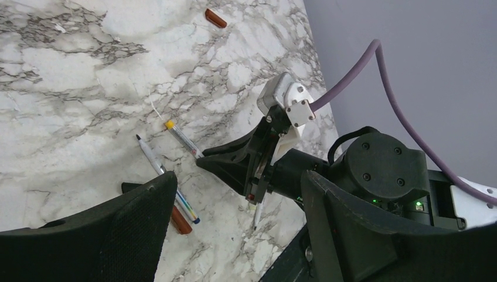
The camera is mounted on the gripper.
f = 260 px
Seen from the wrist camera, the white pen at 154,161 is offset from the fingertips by 10.5 cm left.
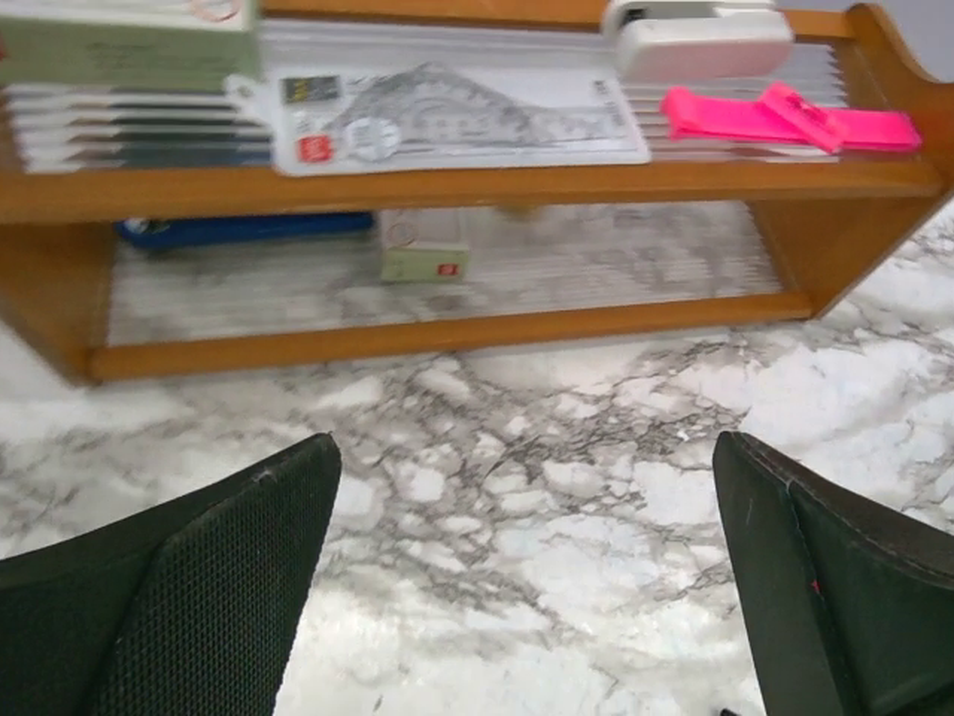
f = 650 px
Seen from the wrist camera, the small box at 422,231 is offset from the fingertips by 7.5 cm left.
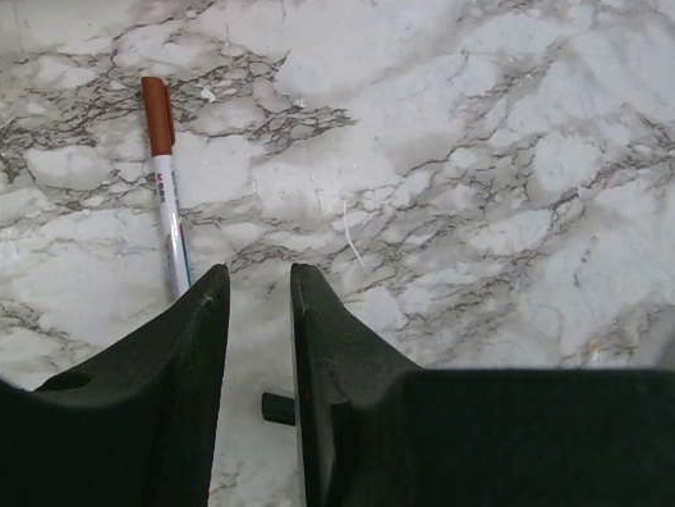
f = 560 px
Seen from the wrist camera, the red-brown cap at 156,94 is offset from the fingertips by 5.9 cm left.
